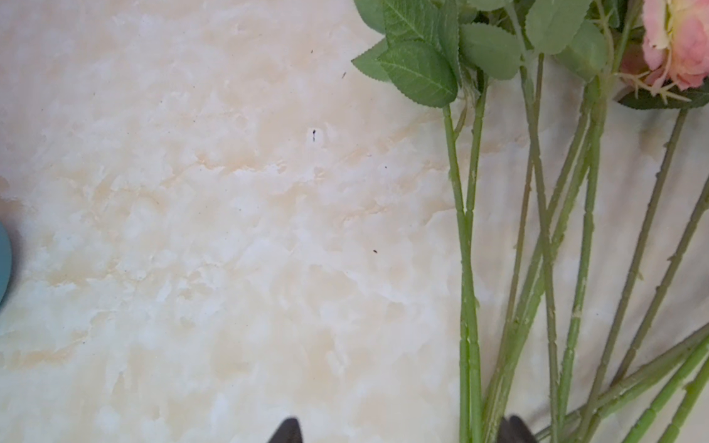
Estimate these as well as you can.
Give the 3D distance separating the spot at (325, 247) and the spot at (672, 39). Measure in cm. 23.2
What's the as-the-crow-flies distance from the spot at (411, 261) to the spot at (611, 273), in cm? 11.9
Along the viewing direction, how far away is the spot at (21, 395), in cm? 31.4
